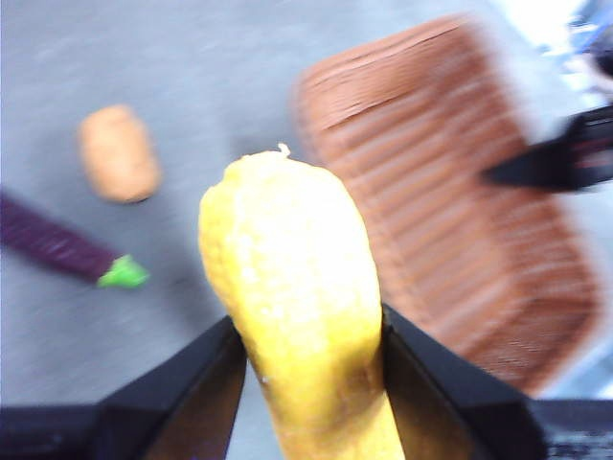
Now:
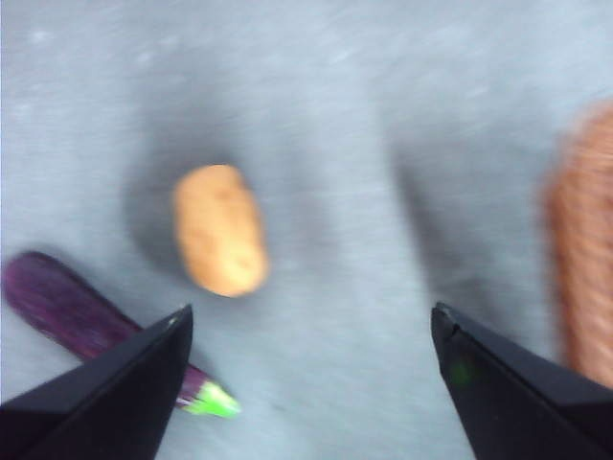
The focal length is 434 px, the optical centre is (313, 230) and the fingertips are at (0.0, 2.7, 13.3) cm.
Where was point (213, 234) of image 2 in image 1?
[110, 148]
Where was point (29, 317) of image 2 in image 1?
out of view
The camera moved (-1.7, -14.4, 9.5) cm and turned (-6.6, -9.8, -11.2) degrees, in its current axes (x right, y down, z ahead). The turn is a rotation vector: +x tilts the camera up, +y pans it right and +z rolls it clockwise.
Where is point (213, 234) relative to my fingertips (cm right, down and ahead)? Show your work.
In image 1: (110, 148)
Lens distortion: small
Corrected for the turn = (110, 148) rotated by (6.6, 9.8, 11.2) degrees = (213, 71)
Disparity in y = 71 − 234 = -163 px
Pixels from centre = 71 − 230 = -159 px
Depth = (focal length × move down − pixels from centre × move ahead) / disparity = (434 × (-14.4) − (-159) × 9.5) / (-163) = (-6249.6 − (-1510.5)) / (-163) = -4739.1 / (-163) = 29.1 cm
Right of the camera = (x − centre x) × depth / focal length = (213 − 313) × 29.1 / 434 = -6.7 cm
Down from the camera = (y − centre y) × depth / focal length = (234 − 230) × 29.1 / 434 = 0.3 cm
From the fingertips = (right, down, depth) − fingertips = (-6.7, 0.3, 29.1) − (0.0, 2.7, 13.3) = (-6.7, -2.4, 15.8) cm
Between the fingers? no
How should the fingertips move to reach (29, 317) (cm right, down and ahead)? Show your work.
In image 1: out of view, so can't triangulate
Estimated depth ≈ 27.5 cm
Right of the camera = (x − centre x) × depth / focal length = (29 − 313) × 27.5 / 434 = -18.0 cm
Down from the camera = (y − centre y) × depth / focal length = (317 − 230) × 27.5 / 434 = 5.5 cm
From the fingertips = (right, down, depth) − fingertips = (-18.0, 5.5, 27.5) − (0.0, 2.7, 13.3) = (-18.0, 2.8, 14.2) cm
Between the fingers? no
